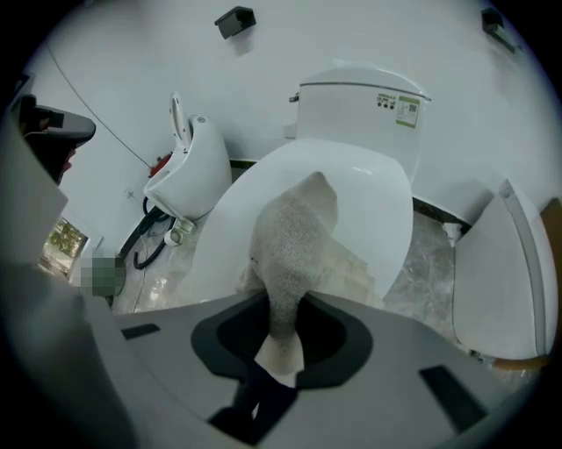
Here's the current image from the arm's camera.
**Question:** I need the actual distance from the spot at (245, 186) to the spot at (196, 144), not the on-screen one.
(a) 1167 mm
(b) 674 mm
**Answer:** b

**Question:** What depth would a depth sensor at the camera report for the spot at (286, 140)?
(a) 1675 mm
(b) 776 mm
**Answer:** b

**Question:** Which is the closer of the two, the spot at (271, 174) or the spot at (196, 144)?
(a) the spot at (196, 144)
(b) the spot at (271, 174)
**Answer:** b

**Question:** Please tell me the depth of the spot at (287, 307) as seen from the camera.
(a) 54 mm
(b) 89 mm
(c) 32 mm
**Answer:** b

